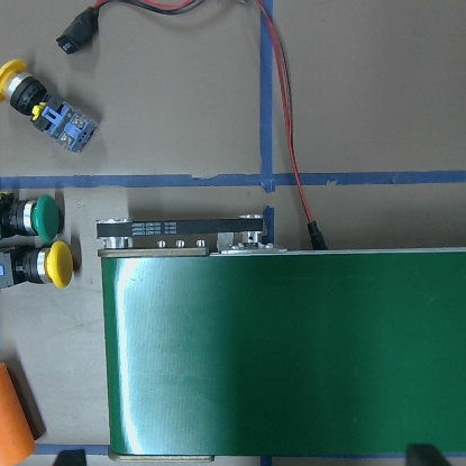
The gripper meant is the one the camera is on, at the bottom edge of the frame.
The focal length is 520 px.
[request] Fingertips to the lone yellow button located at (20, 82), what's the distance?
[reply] I estimate 13.7 in.
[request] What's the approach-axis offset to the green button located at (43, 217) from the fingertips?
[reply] It's 10.4 in.
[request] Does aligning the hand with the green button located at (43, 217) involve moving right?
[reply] no
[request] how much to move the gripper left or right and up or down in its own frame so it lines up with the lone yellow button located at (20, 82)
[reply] Move 6.0 in left and 6.9 in up.
